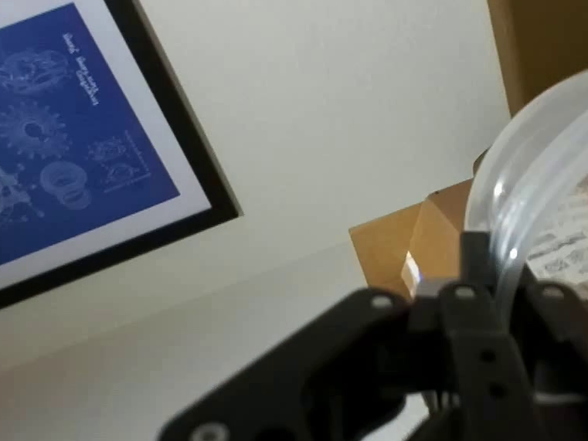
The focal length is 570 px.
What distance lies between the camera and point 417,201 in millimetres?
1350

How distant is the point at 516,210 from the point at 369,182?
1198 millimetres

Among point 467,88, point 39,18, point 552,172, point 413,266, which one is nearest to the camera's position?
point 552,172

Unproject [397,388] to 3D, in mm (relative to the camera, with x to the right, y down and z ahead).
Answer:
(23, 37, 122)

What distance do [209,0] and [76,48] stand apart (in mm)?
268

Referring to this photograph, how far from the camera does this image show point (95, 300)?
1362 mm

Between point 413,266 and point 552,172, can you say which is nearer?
point 552,172

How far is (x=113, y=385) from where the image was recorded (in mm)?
1210

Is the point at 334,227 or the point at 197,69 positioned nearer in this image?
the point at 197,69

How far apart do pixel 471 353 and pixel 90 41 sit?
119.1 cm

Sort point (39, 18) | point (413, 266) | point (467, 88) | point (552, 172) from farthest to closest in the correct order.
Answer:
point (467, 88) → point (39, 18) → point (413, 266) → point (552, 172)

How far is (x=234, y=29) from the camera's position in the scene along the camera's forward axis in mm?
1161

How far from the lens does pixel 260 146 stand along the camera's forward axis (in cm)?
126.5

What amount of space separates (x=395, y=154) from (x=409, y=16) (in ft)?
1.011

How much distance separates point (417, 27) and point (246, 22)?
360 mm

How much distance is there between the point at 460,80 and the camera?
1.242 m

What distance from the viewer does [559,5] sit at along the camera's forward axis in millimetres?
1075

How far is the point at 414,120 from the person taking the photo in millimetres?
1271

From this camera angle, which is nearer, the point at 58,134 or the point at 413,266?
the point at 413,266

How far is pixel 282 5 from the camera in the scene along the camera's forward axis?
114.8 cm

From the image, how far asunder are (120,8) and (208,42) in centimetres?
16.8

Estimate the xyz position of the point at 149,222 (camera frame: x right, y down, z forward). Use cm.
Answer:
(-31.0, 0.4, 130.3)

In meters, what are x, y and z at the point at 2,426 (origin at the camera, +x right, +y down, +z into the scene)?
(-0.566, 0.406, 1.231)
